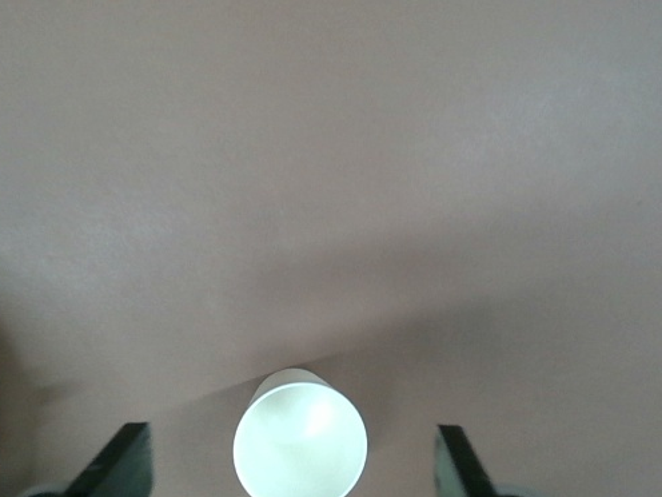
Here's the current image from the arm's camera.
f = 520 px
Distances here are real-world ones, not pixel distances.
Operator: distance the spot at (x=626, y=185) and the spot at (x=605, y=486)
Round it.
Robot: 24 centimeters.
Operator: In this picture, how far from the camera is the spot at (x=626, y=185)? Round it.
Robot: 41 centimeters.
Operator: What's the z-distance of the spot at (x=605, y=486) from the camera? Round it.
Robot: 41 centimeters.
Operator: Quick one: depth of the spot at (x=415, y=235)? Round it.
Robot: 39 centimeters.
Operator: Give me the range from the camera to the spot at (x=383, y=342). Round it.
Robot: 38 centimeters.
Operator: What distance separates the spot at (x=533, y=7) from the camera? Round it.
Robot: 40 centimeters.
